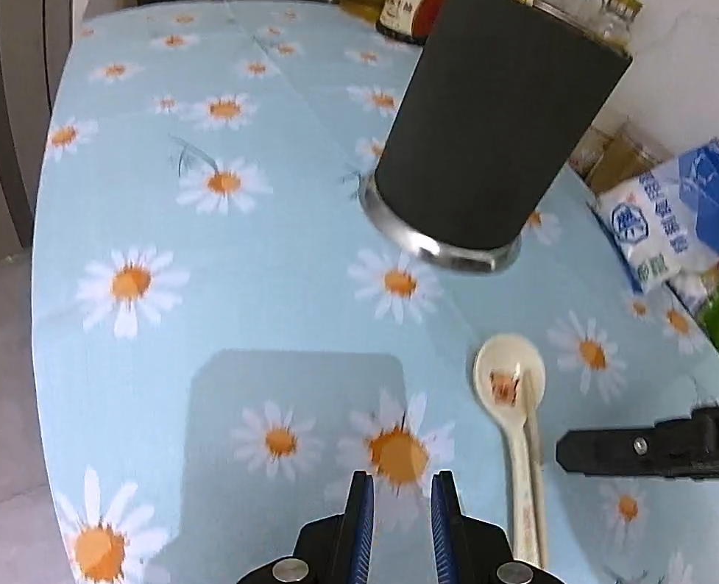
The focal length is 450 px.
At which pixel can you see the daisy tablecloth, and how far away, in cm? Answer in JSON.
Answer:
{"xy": [145, 191], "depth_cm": 26.5}

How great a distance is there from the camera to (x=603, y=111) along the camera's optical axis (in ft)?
1.230

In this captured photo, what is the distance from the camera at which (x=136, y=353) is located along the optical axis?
0.192 metres

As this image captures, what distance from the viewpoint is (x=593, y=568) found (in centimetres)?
16.8

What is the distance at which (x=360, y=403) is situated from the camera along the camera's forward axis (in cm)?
20.3

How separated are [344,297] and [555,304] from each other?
0.145 metres

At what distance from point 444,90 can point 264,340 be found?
157 mm

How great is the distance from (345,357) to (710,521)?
255mm

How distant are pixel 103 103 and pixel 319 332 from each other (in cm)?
30.3

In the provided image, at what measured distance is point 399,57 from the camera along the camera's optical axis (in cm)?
53.5

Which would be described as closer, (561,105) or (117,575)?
(117,575)

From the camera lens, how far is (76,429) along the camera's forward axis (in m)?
0.162

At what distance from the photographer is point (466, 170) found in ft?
0.786

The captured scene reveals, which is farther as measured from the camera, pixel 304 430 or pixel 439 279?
pixel 439 279

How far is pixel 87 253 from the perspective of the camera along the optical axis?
0.224m

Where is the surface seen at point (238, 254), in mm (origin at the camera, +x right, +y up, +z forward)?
(-67, 22, 247)

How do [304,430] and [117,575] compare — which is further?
[304,430]

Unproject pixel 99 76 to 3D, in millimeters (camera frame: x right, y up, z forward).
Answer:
(-262, 229, 367)
